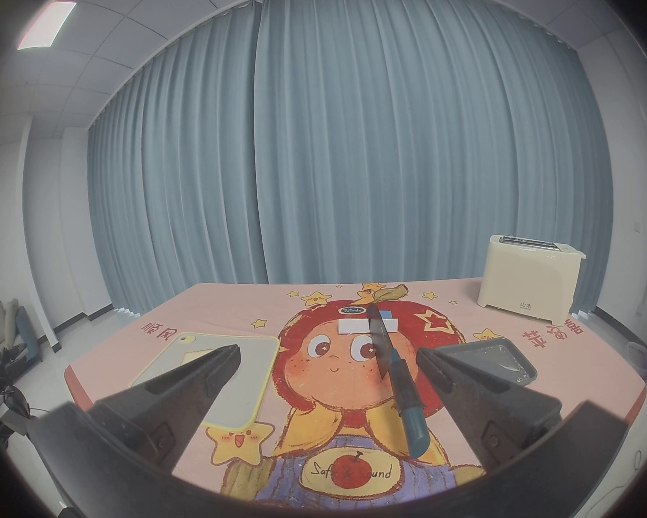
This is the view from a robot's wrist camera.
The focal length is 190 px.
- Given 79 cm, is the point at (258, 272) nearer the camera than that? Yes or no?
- No.
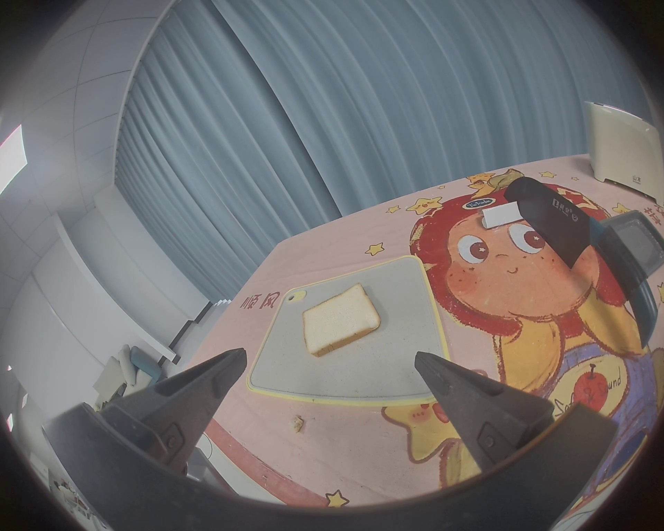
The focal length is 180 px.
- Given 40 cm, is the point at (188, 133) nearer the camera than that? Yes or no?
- No.
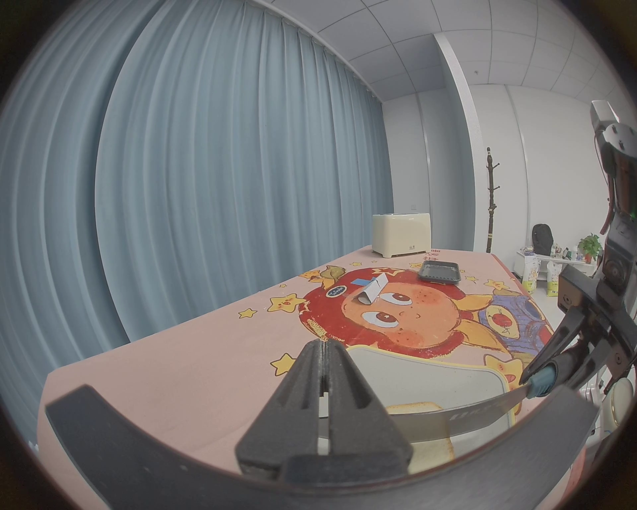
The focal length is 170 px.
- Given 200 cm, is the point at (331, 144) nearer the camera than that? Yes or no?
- Yes.
